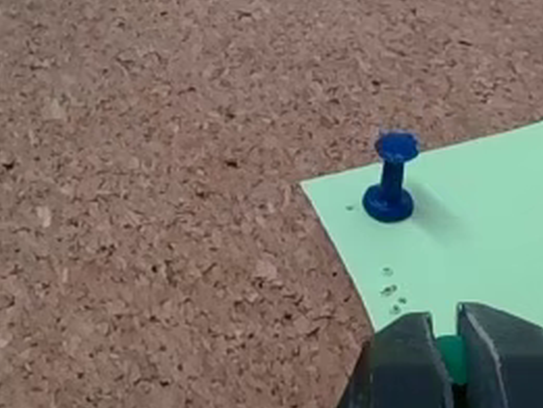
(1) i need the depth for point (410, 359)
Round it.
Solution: around 8 centimeters
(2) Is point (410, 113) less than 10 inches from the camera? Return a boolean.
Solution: true
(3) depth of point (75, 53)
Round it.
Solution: around 16 centimeters
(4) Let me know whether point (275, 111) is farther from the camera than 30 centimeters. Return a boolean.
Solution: false
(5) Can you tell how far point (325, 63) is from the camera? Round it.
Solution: around 15 centimeters
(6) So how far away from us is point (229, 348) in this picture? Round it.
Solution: around 11 centimeters
